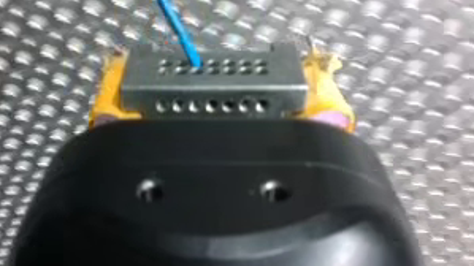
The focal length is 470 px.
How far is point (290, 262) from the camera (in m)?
0.069
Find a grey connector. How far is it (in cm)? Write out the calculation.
Position in the image: (210, 86)
Edges: (121, 83), (303, 80)
Span in pixels = sqrt((303 - 121)**2 + (83 - 80)**2) = 182 px
Actual span ~ 4.6 cm
Depth = focal length * actual span / span in pixels = 470 * 4.6 / 182 = 11.9 cm
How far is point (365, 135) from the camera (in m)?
0.307
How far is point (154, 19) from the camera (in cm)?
29.3
